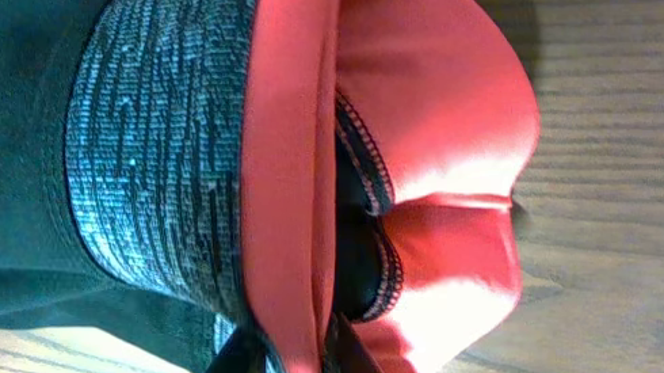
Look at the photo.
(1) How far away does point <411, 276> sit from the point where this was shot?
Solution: 5.0 inches
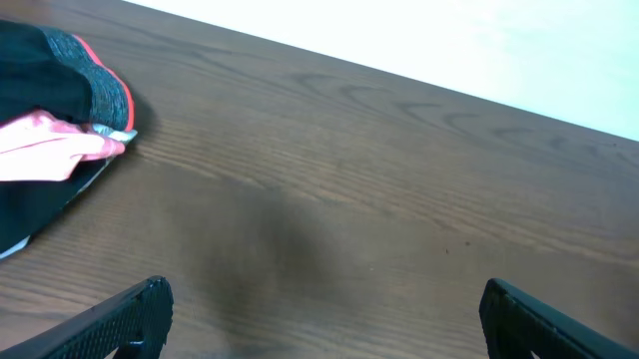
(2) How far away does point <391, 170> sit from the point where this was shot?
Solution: 19.8 inches
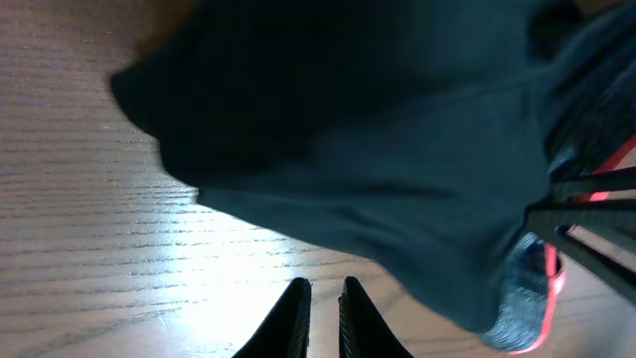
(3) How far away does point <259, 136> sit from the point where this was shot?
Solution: 6.1 inches
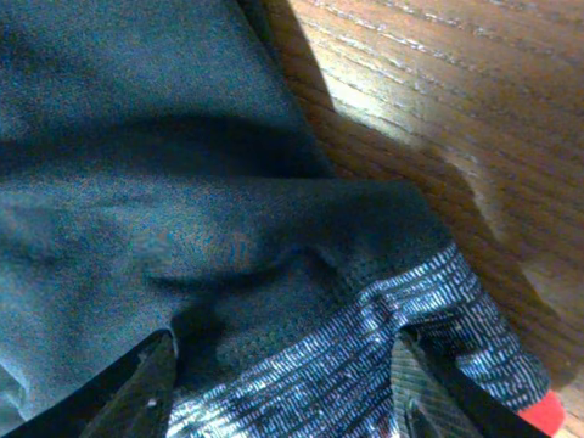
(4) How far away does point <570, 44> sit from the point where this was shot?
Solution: 2.8 inches
